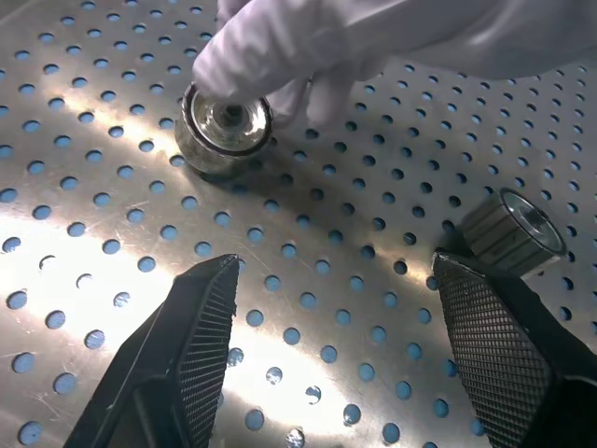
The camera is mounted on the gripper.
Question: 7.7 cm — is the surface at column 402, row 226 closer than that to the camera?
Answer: No

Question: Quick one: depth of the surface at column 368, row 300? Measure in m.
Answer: Around 0.162 m

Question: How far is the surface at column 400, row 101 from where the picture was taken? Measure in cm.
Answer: Around 22.2 cm

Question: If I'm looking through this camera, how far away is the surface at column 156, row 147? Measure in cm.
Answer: Around 17.3 cm

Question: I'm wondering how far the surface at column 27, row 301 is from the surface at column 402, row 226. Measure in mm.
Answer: Around 161 mm

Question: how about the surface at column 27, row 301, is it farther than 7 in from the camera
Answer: No

